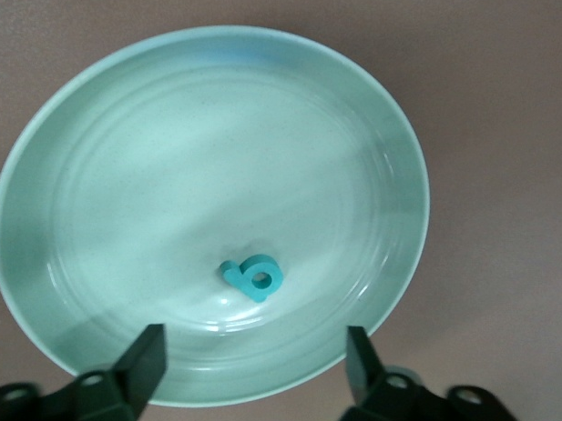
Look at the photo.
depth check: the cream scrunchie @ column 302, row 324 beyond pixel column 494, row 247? not in frame
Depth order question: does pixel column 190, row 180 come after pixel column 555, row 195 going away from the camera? no
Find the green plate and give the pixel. column 88, row 108
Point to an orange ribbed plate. not in this picture
